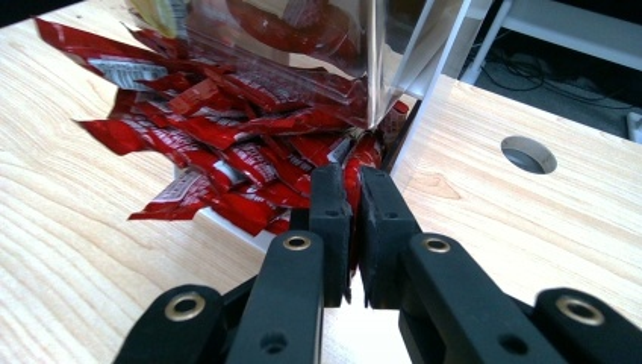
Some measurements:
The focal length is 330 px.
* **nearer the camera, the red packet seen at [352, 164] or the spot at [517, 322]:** the spot at [517, 322]
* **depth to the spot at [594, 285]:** 22.0 cm
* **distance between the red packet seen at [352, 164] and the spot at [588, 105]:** 194.3 cm
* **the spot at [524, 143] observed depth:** 32.0 cm
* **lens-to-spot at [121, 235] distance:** 21.3 cm
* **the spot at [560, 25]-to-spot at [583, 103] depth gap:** 21.1 cm
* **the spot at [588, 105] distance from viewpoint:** 154.9 cm
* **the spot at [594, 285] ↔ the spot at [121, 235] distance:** 31.6 cm
